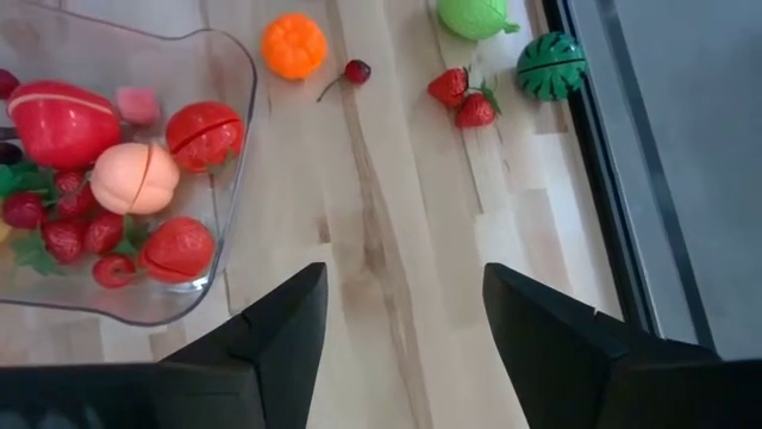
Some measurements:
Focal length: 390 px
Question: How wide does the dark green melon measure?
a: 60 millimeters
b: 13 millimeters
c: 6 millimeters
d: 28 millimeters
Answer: a

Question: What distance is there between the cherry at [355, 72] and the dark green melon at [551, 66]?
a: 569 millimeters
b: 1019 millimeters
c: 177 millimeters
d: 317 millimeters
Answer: c

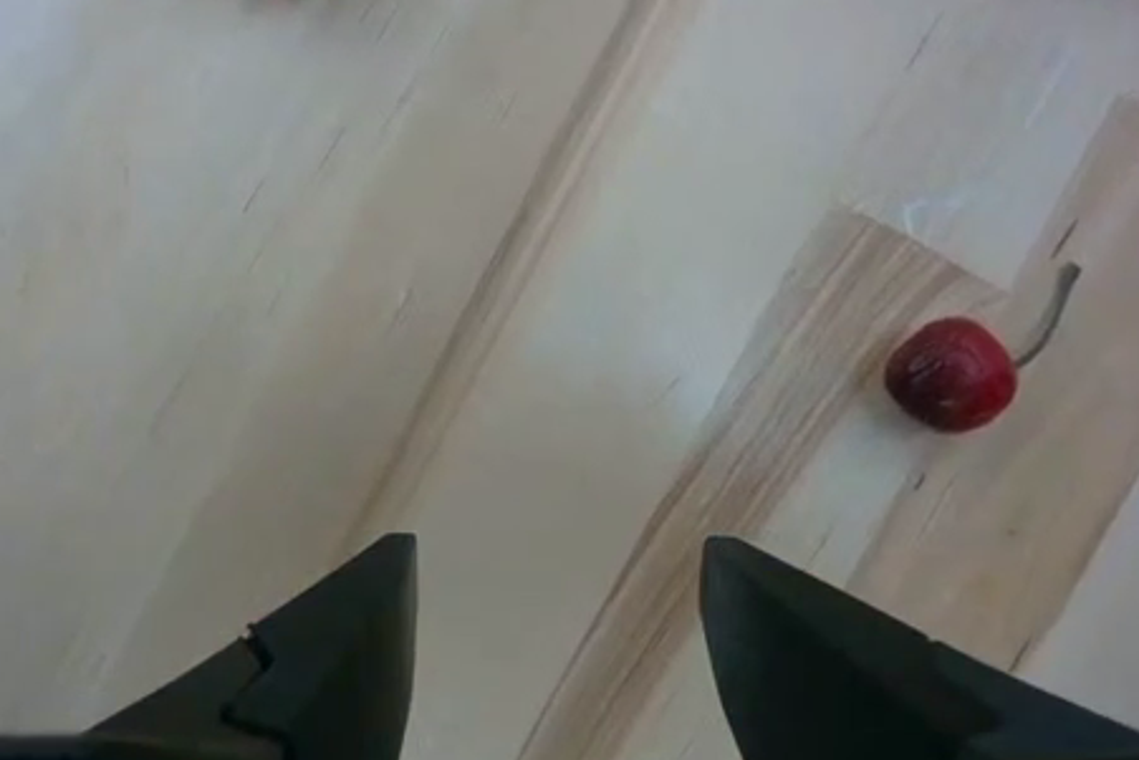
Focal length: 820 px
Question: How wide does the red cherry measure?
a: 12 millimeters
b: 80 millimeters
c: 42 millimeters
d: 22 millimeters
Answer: d

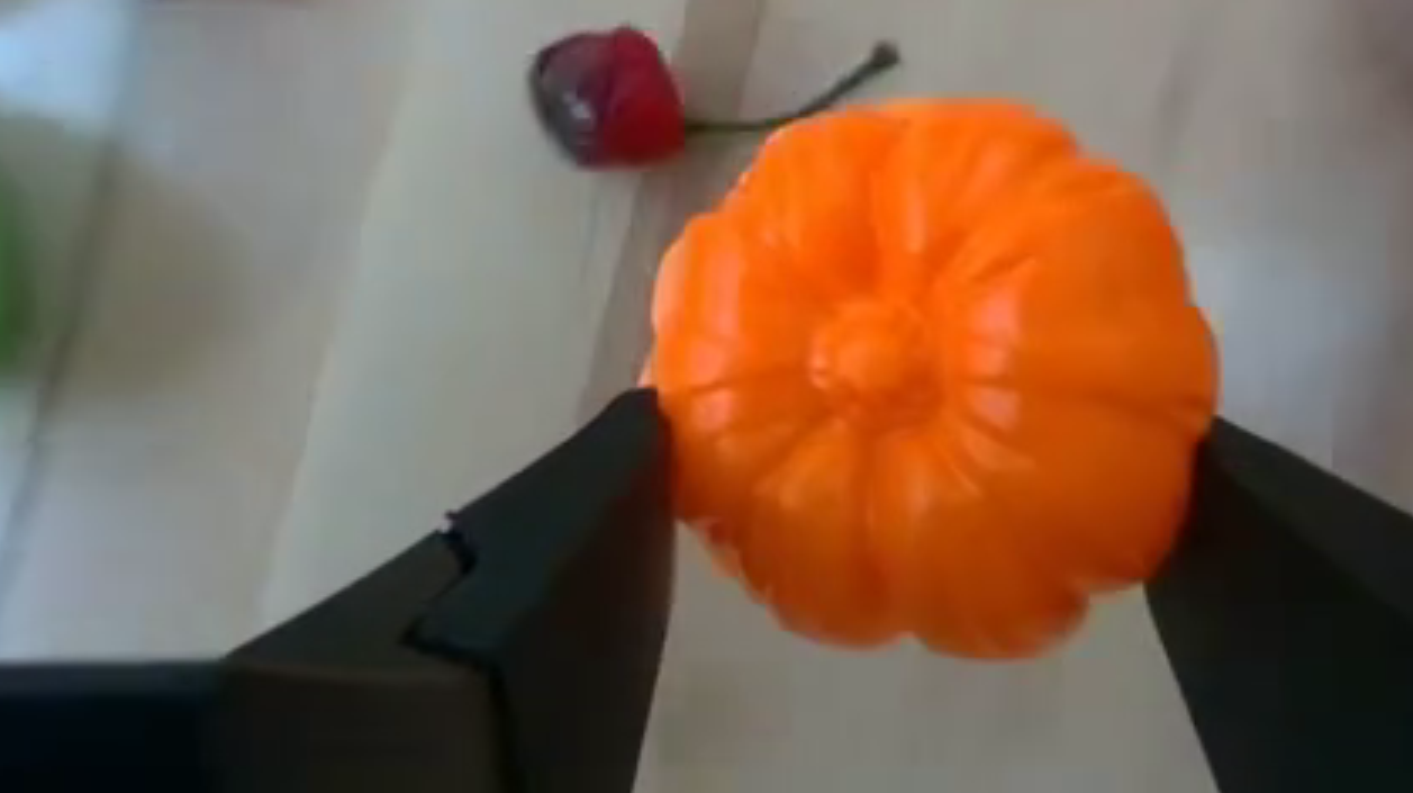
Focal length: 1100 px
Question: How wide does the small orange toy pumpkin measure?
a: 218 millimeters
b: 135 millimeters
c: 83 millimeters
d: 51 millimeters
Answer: d

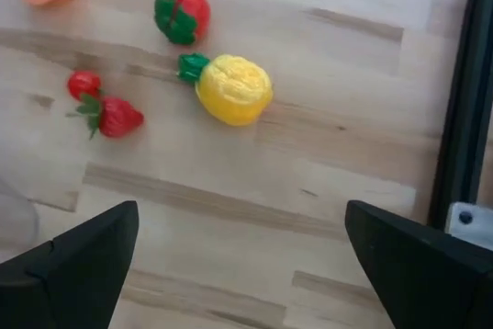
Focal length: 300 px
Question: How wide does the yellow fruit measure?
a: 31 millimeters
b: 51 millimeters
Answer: b

